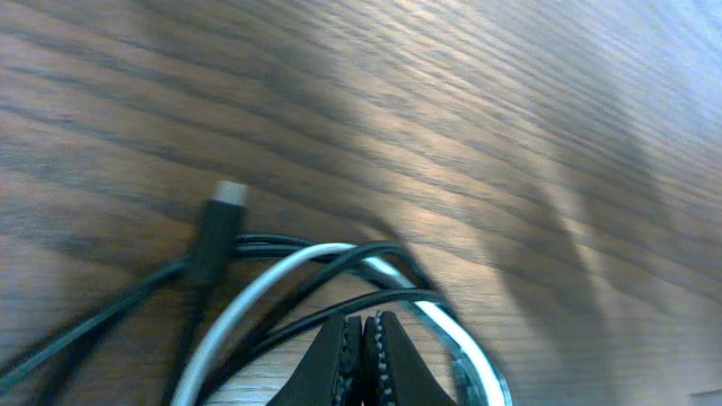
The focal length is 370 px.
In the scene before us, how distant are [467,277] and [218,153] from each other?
0.109 m

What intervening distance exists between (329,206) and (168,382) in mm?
71

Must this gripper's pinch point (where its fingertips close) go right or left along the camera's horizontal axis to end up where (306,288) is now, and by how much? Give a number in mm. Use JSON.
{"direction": "left", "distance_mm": 18}

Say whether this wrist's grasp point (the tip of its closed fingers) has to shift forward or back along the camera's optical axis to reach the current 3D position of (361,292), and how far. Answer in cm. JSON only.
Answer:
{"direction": "forward", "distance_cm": 3.5}

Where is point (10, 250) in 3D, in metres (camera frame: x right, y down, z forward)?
(-0.087, 0.012, 0.090)

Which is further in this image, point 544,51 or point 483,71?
point 544,51

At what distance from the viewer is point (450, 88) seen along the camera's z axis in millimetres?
161

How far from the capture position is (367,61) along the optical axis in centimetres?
14.2

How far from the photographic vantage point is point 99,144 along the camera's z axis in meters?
0.100

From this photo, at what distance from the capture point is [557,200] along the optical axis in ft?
0.612

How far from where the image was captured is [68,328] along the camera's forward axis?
0.305 feet

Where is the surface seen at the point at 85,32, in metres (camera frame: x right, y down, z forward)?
(-0.078, -0.048, 0.101)

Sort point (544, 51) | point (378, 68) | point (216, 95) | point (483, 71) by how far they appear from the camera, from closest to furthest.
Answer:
point (216, 95)
point (378, 68)
point (483, 71)
point (544, 51)

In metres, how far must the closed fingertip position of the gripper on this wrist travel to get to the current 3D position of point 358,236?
0.044

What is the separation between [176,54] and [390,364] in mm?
107

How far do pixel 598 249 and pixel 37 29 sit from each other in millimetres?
248

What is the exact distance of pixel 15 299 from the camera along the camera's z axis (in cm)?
8.9

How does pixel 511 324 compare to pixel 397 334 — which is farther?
pixel 511 324

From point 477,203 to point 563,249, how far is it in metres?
0.062

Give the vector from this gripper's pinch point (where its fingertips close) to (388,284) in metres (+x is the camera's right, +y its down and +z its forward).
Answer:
(0.010, -0.004, 0.039)

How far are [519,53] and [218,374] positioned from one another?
0.191 m

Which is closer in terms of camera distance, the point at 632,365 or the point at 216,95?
the point at 216,95

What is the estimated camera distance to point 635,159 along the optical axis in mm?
225

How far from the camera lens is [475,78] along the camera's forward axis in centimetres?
16.8

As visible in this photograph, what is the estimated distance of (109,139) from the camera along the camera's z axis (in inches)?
3.98

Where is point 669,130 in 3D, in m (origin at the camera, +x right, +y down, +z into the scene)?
(0.209, -0.050, 0.248)

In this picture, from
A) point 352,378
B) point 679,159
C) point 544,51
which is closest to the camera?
point 352,378
